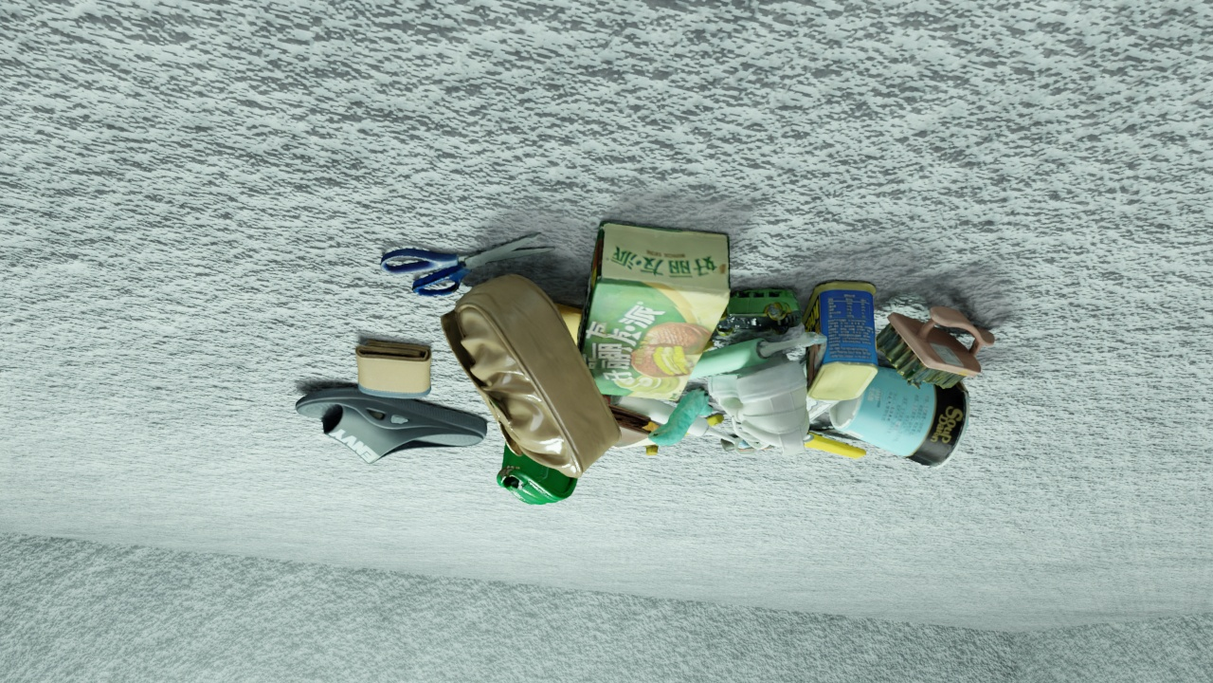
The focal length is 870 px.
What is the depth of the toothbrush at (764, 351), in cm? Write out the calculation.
Edges: (691, 372), (826, 337)
Real size across the view ≈ 13.9 cm
Size in pixels = √((826 − 691)² + (372 − 337)²) = 139 px
Depth = focal length × real size ÷ size in pixels = 870 × 13.9 ÷ 139 = 87.0 cm
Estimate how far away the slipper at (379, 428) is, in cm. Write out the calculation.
Edges: (295, 402), (477, 444)
Real size across the view ≈ 25.8 cm
Size in pixels = √((477 − 295)² + (444 − 402)²) = 187 px
Depth = focal length × real size ÷ size in pixels = 870 × 25.8 ÷ 187 = 120.0 cm
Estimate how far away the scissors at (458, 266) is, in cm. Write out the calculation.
Edges: (382, 267), (554, 247)
Real size across the view ≈ 16.1 cm
Size in pixels = √((554 − 382)² + (267 − 247)²) = 173 px
Depth = focal length × real size ÷ size in pixels = 870 × 16.1 ÷ 173 = 81.0 cm
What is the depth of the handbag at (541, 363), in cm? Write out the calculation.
Edges: (479, 284), (590, 467)
Real size across the view ≈ 20.4 cm
Size in pixels = √((590 − 479)² + (467 − 284)²) = 214 px
Depth = focal length × real size ÷ size in pixels = 870 × 20.4 ÷ 214 = 82.9 cm
